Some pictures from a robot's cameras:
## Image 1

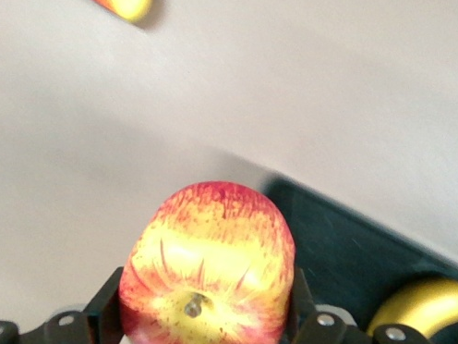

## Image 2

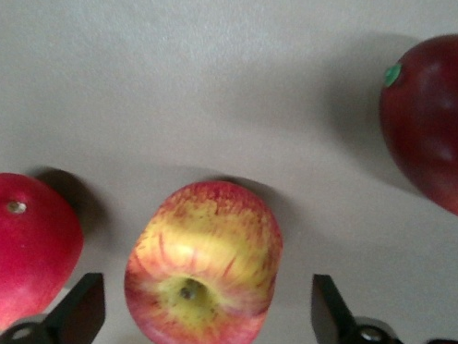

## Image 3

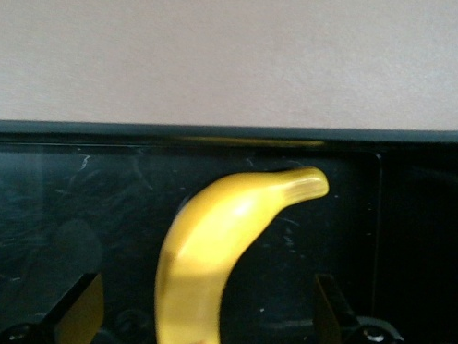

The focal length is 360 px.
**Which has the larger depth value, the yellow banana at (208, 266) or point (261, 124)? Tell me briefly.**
Looks like point (261, 124).

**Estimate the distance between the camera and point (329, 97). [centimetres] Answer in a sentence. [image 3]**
Its depth is about 20.8 centimetres.

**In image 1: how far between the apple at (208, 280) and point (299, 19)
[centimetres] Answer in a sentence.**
The distance is about 32.5 centimetres.

